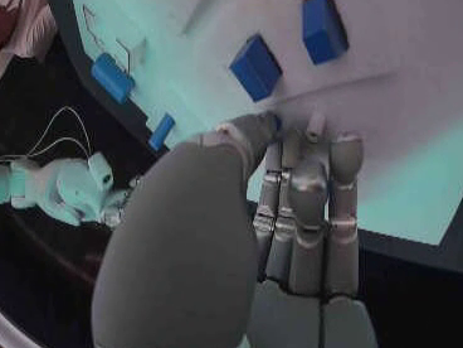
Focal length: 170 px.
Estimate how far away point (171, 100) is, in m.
0.191
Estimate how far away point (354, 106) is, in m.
0.079
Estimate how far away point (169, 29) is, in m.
0.103
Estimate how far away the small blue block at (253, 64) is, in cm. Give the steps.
True size: about 2.3 cm
Opposite edges: (242, 48), (272, 90)
Size in pixels = sqrt((272 - 242)^2 + (90 - 48)^2) = 52 px
Depth = focal length * true size / size in pixels = 170 * 2.3 / 52 = 7.5 cm
